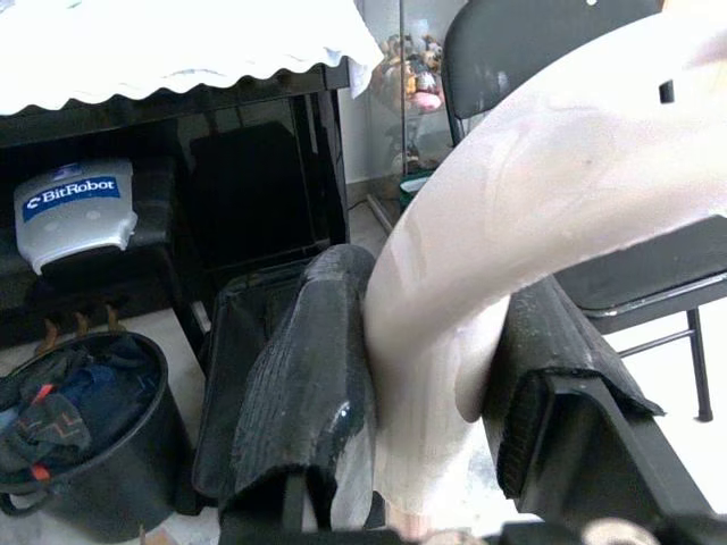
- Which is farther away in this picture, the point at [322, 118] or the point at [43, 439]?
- That's the point at [322, 118].
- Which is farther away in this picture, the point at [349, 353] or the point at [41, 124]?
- That's the point at [41, 124].
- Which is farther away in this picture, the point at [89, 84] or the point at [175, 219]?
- That's the point at [175, 219].
